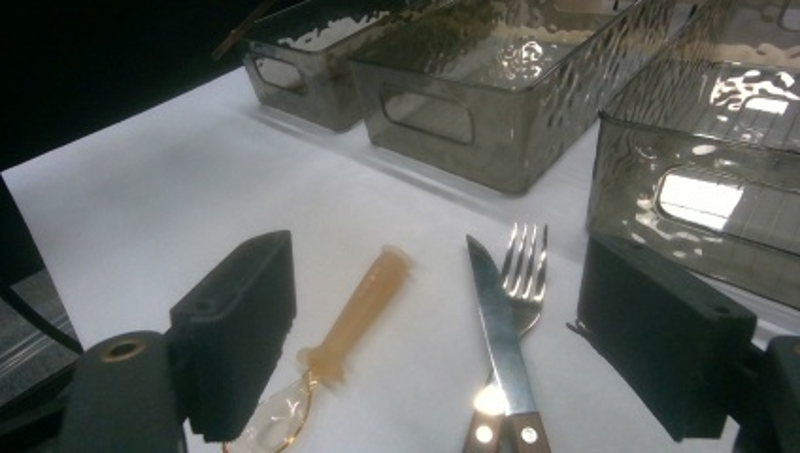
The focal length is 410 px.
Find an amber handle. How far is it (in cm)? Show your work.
Location: (383, 278)
Edges: (313, 375), (407, 258)
Size in pixels = sqrt((407 - 313)**2 + (375 - 258)**2) = 150 px
True size ~ 8.2 cm
Distance from the camera = focal length * true size / size in pixels = 410 * 8.2 / 150 = 22.4 cm
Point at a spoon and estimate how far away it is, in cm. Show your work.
Location: (278, 418)
Edges: (311, 349), (342, 374)
Size in pixels = sqrt((342 - 311)**2 + (374 - 349)**2) = 40 px
True size ~ 2.0 cm
Distance from the camera = focal length * true size / size in pixels = 410 * 2.0 / 40 = 20.5 cm
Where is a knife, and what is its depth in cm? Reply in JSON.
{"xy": [512, 416], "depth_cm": 16.5}
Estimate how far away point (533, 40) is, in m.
0.462
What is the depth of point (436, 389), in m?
0.189
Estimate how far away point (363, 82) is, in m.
0.312
